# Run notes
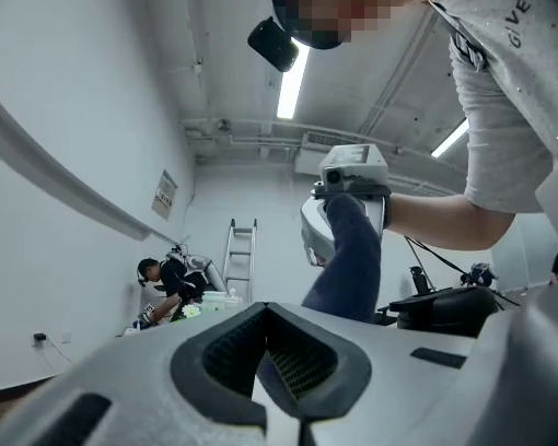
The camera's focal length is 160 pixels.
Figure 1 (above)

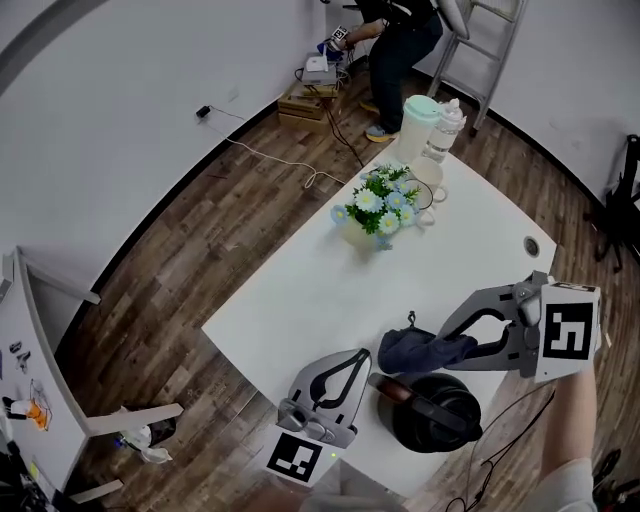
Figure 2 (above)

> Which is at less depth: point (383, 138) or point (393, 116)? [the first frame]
Point (393, 116)
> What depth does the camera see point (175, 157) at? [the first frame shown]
2.07 meters
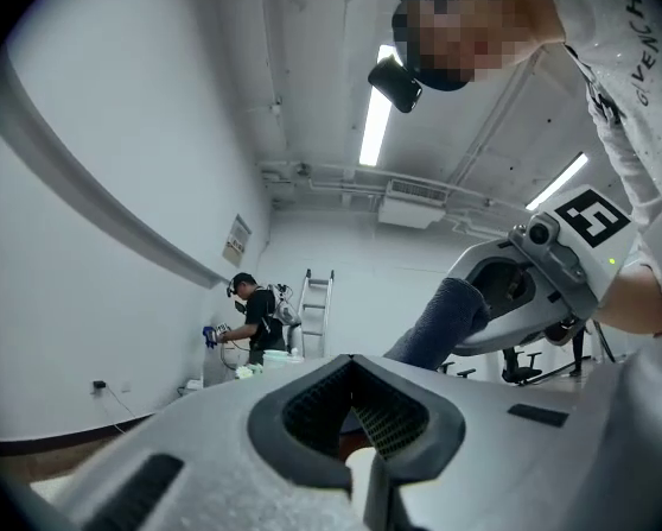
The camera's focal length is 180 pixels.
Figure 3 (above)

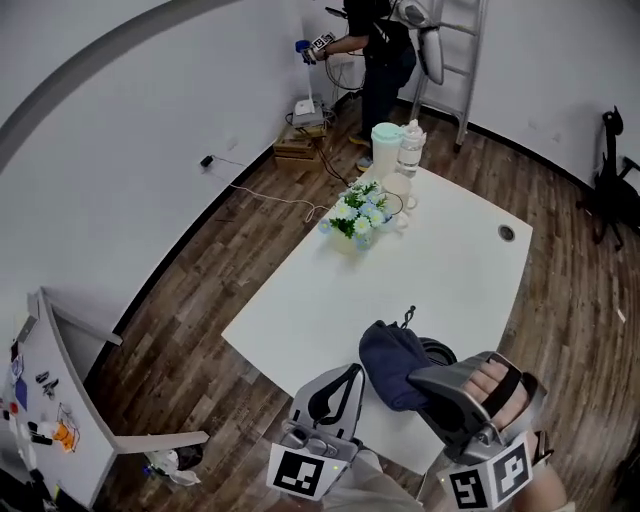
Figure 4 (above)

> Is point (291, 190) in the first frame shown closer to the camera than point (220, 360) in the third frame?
Nope
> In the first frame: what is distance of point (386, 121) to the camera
2.58 meters
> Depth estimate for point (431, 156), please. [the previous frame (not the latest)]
2.23 meters
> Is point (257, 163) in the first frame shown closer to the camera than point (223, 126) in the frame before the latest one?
Nope
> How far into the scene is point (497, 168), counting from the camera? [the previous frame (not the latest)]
2.10 meters
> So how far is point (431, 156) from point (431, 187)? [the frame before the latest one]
0.49 meters
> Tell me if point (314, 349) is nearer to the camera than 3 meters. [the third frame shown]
Yep
